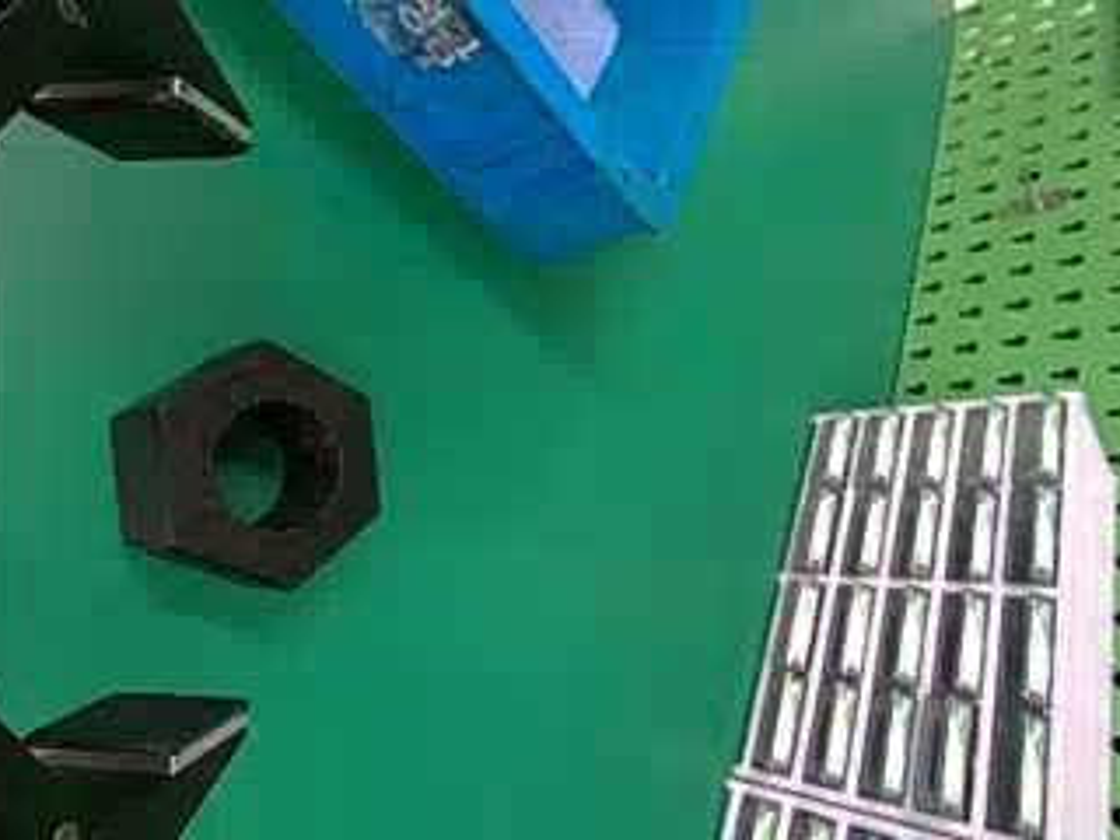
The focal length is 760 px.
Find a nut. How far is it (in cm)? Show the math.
Location: (183, 470)
Edges: (245, 344), (245, 582)
Span in the image = 582 − 344 = 238 px
Physical span ≈ 9.0 cm
Depth = focal length × physical span ÷ span in the image = 760 × 9.0 ÷ 238 = 28.7 cm
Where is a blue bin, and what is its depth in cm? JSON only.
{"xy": [540, 173], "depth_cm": 38.8}
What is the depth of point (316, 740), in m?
0.338
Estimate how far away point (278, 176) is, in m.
0.347
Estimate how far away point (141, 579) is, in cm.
29.1
